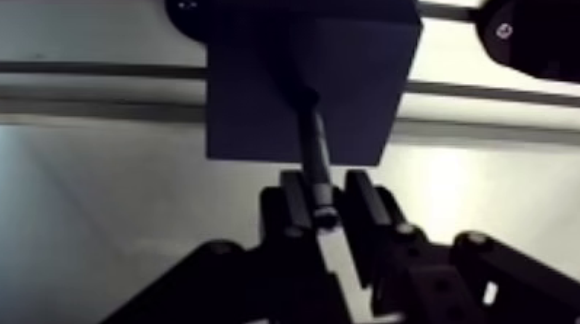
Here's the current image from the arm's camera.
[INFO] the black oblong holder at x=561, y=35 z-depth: 24.5 cm
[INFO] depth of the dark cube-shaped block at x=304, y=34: 18.7 cm
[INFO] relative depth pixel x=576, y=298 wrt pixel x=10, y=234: -26.7 cm
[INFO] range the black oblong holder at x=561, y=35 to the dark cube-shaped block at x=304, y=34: 14.3 cm
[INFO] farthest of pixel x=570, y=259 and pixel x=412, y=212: pixel x=570, y=259
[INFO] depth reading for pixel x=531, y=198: 36.6 cm
